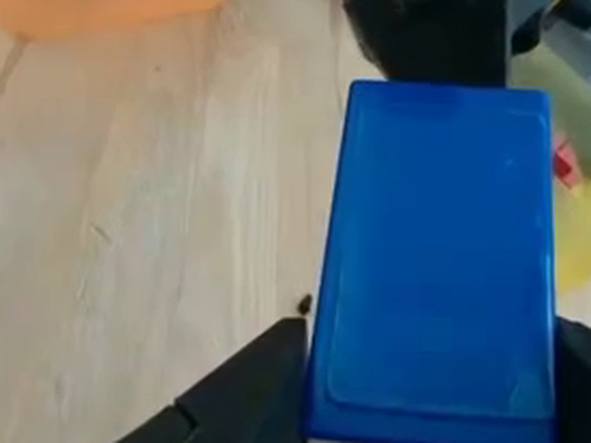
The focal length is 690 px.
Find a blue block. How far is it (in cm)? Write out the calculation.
Location: (431, 343)
Edge pixels: (325, 265), (551, 279)
Size in pixels = √((551 − 325)² + (279 − 265)²) = 226 px
True size ≈ 3.3 cm
Distance from the camera = focal length × true size / size in pixels = 690 × 3.3 / 226 = 10.1 cm
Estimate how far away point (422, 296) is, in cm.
9.9
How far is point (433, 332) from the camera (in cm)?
9.7
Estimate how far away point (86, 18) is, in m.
0.348
